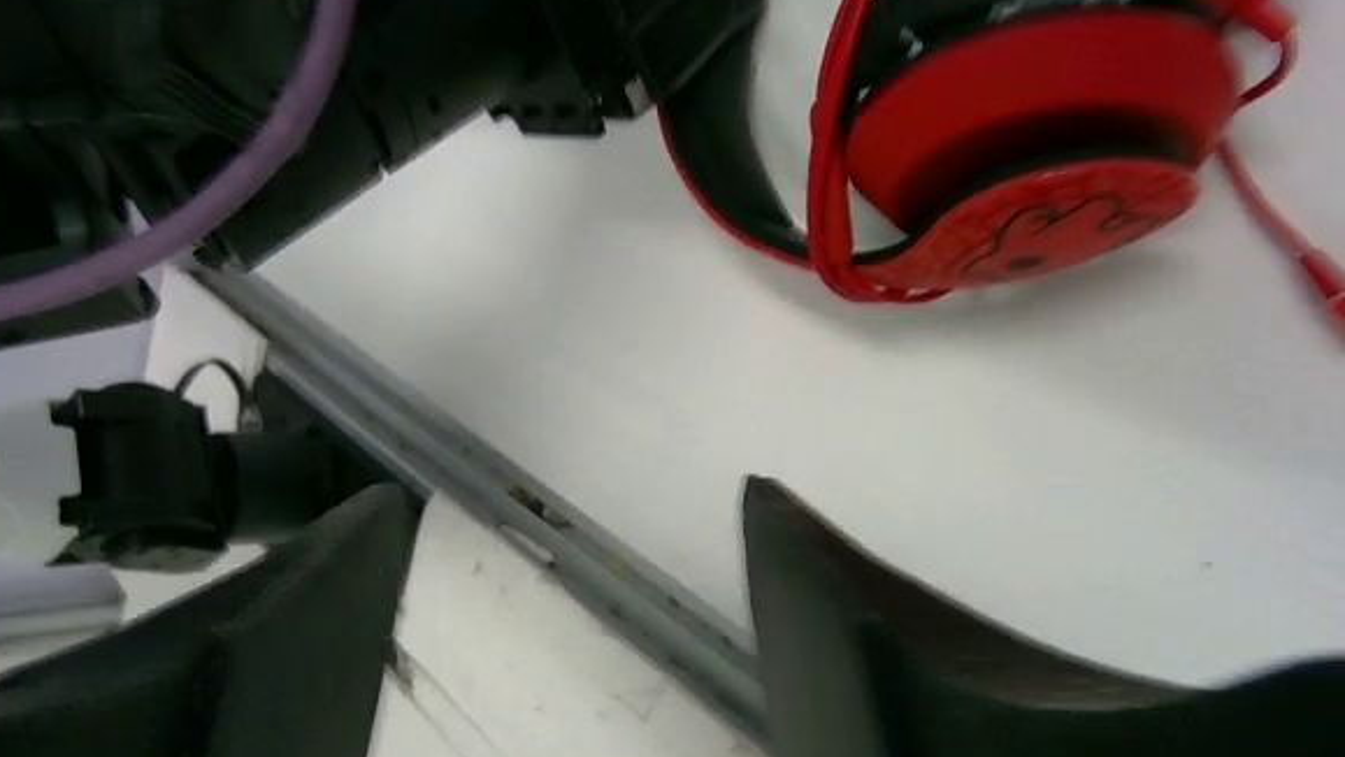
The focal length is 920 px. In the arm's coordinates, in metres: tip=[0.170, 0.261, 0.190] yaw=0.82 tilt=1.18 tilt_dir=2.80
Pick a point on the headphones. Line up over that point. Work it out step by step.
Headphones: pixel (1027, 98)
Where the gripper would land: (997, 500)
Offset right in the picture ≈ 0.046 m
Offset up in the picture ≈ 0.081 m
Picture right, in the arm's axes = (cos(yaw), sin(yaw)) = (cos(0.82), sin(0.82)) = (0.682, 0.731)
Picture up, in the arm's axes = (-sin(yaw), cos(yaw)) = (-0.731, 0.682)
Move = offset right × picture right + offset up × picture up = 0.046 × (0.682, 0.731) + 0.081 × (-0.731, 0.682) = (-0.028, 0.089) m
Target = tip + move = (0.170, 0.261) + (-0.028, 0.089) = (0.142, 0.350) m
Distance to move = √((-0.028)² + 0.089²) = 0.093 m
Lined up before moving (within 0.02 m)? 0.093 ≥ 0.02, so no
